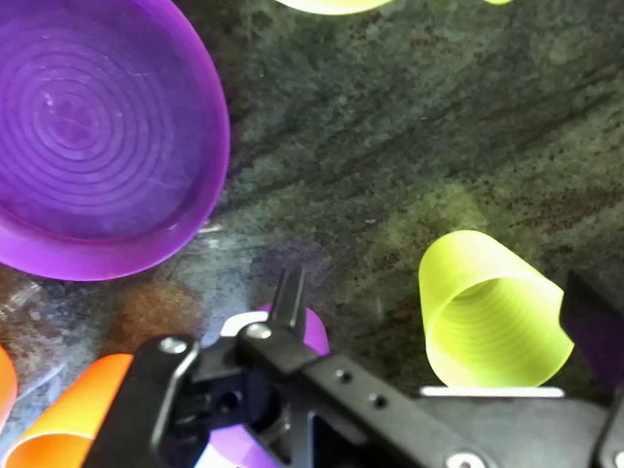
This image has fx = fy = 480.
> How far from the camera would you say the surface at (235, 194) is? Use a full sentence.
The range from the camera to the surface at (235, 194) is 30.0 cm.
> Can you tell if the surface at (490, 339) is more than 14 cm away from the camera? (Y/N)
Y
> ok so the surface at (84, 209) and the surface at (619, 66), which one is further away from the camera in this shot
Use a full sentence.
Looking at the surface at (84, 209) and the surface at (619, 66), the one further back is the surface at (84, 209).
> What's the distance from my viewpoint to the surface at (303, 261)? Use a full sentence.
From the lens, the surface at (303, 261) is about 31.7 cm away.
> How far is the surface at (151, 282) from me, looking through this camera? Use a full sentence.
In camera coordinates, the surface at (151, 282) has a depth of 32.5 cm.
